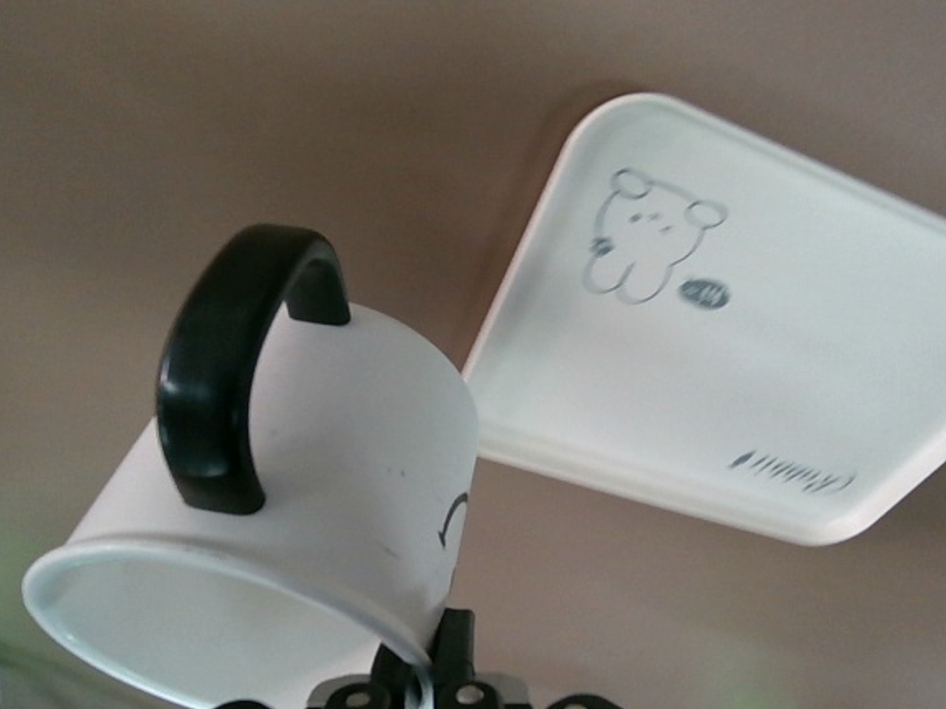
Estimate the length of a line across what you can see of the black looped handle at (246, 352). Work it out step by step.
Real size ≈ 5.3 cm
Opposite edges: (181, 494), (304, 229)
Size in pixels = √((304 − 181)² + (494 − 229)²) = 292 px
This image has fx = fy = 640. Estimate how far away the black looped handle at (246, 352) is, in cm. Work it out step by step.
Distance = focal length × real size ÷ size in pixels = 640 × 5.3 ÷ 292 = 11.6 cm
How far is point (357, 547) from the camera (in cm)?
12.7
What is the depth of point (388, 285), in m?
0.334
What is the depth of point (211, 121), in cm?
28.3
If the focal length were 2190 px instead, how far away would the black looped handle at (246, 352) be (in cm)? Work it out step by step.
Distance = focal length × real size ÷ size in pixels = 2190 × 5.3 ÷ 292 = 39.8 cm
